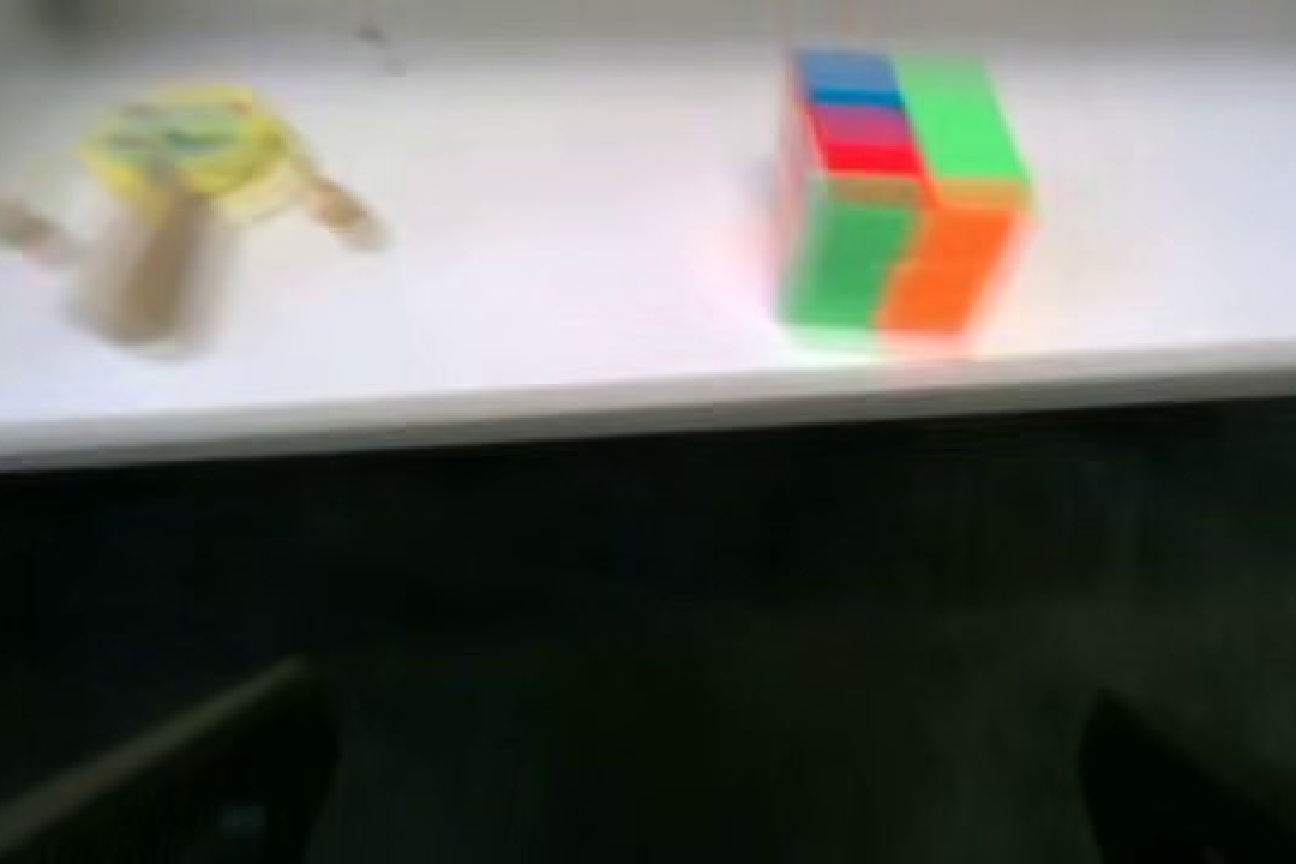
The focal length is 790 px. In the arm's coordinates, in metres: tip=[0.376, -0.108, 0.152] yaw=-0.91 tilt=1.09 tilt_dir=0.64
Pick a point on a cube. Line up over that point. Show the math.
Cube: pixel (898, 195)
Where the gripper would land: (681, 838)
Error right in the picture ≈ 0.042 m
Error up in the picture ≈ 0.121 m
Picture right, in the arm's axes = (cos(yaw), sin(yaw)) = (cos(-0.91), sin(-0.91)) = (0.614, -0.790)
Picture up, in the arm's axes = (-sin(yaw), cos(yaw)) = (0.790, 0.614)
Move = error right × picture right + error up × picture up = 0.042 × (0.614, -0.790) + 0.121 × (0.790, 0.614) = (0.121, 0.041) m
Target = tip + move = (0.376, -0.108) + (0.121, 0.041) = (0.497, -0.067) m
Length of the move = √(0.121² + 0.041²) = 0.128 m
Lined up already (within 0.02 m)? 0.128 ≥ 0.02, so no
